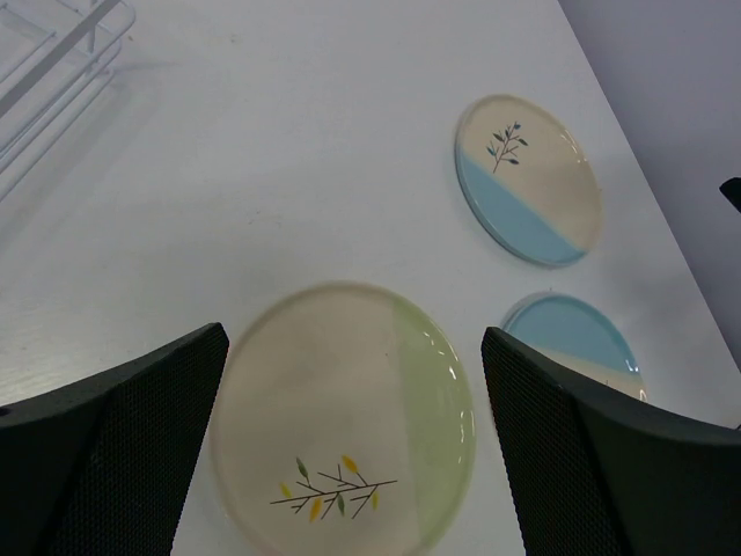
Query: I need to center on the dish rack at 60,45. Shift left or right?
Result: left
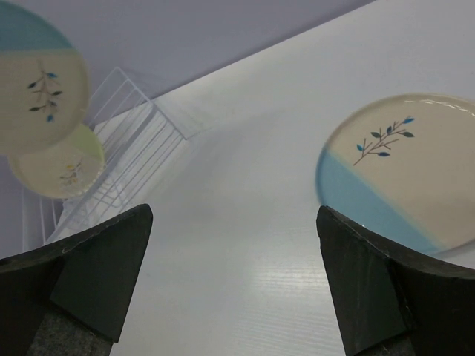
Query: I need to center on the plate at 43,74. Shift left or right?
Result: left
